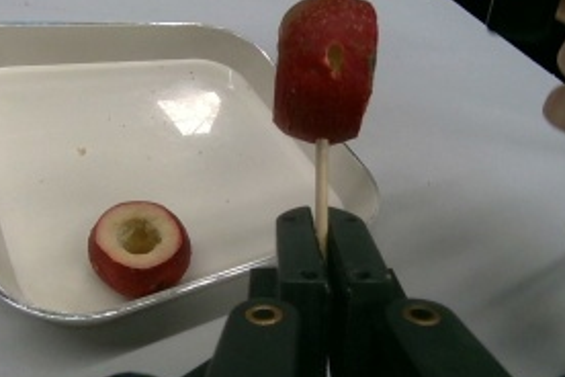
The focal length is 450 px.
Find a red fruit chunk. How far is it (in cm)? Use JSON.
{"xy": [328, 27], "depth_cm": 7.1}
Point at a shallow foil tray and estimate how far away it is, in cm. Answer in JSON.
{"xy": [99, 115], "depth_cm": 19.5}
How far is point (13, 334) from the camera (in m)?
0.128
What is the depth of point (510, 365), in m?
0.174
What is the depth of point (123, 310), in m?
0.124
